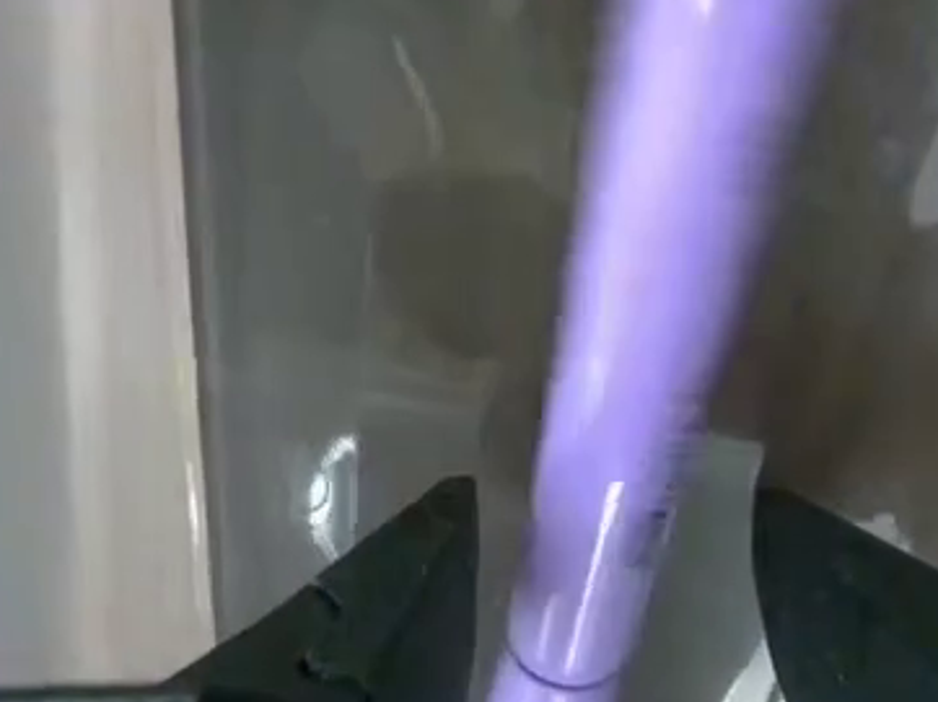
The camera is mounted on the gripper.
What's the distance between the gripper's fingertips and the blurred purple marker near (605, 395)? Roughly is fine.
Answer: 1 in
